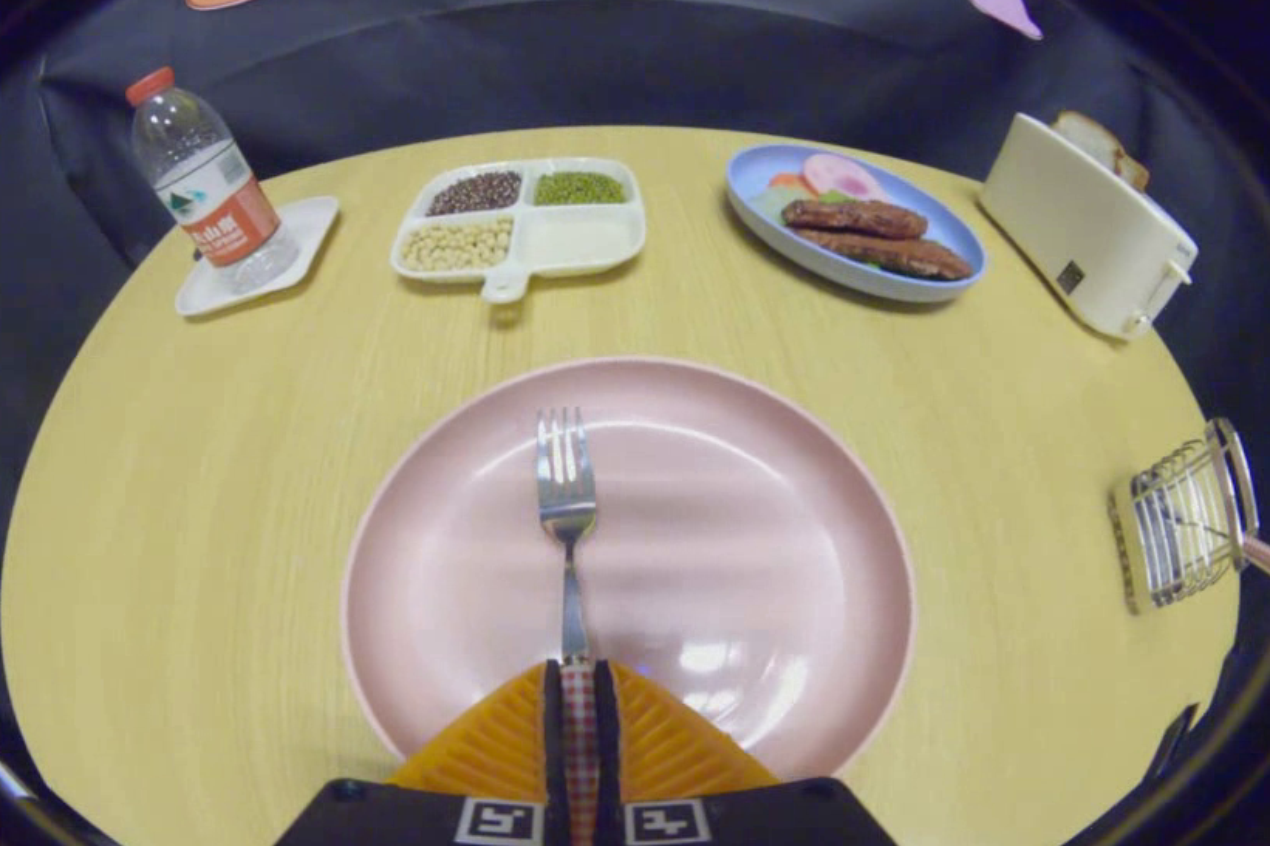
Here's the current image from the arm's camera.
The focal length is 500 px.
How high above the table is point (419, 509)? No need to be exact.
2 cm
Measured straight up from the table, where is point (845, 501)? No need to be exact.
2 cm
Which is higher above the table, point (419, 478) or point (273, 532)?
point (419, 478)
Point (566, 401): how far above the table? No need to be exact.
2 cm
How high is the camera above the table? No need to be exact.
20 cm
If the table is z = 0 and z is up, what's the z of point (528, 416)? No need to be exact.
2 cm
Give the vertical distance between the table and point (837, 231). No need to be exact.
3 cm
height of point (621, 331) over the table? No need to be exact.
0 cm
